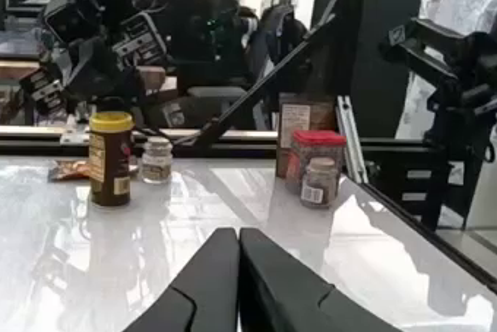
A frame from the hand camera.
<question>How far should the jaws open to grab the yellow-lidded jar located at [111, 123]? (Unit: millimeters) Digits only.</question>
<answer>46</answer>
<question>how long the yellow-lidded jar located at [111, 123] is? (Unit: millimeters) Digits only.</question>
<answer>111</answer>
<question>Checking: how far is the yellow-lidded jar located at [111, 123] from my camera right now? (Unit: millimeters) Digits only.</question>
<answer>535</answer>
